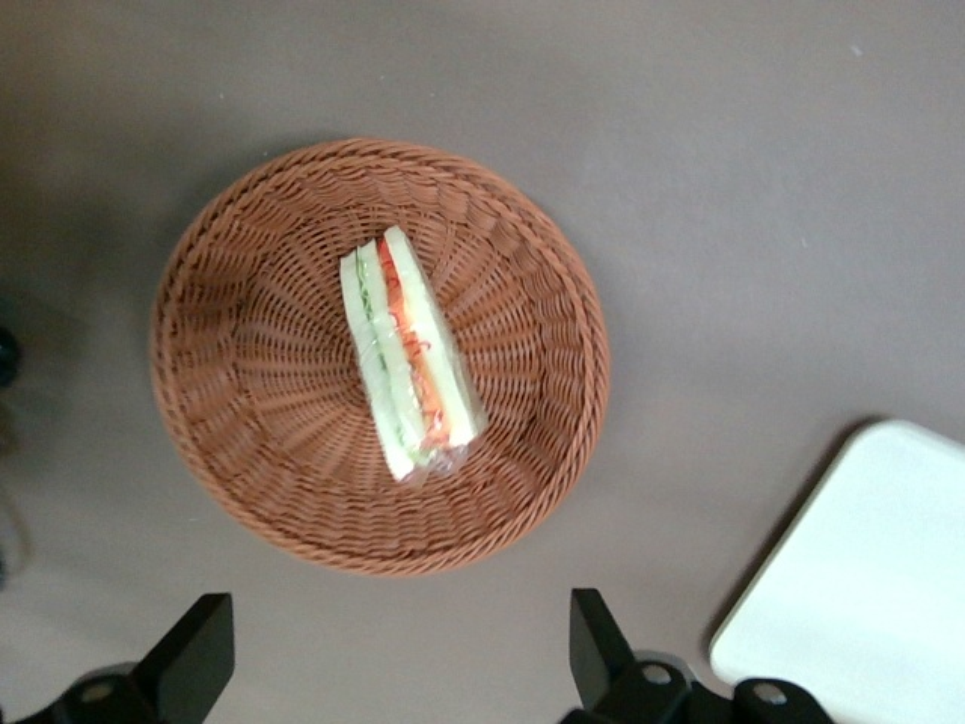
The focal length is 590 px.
> To push the basket near (243,438) aside, should the gripper travel along the left or right part of the frame?
A) left B) right
A
> Nudging the basket near (243,438) so it sits nearer the image's vertical centre line means moving it which way, right or left?
A) left B) right
B
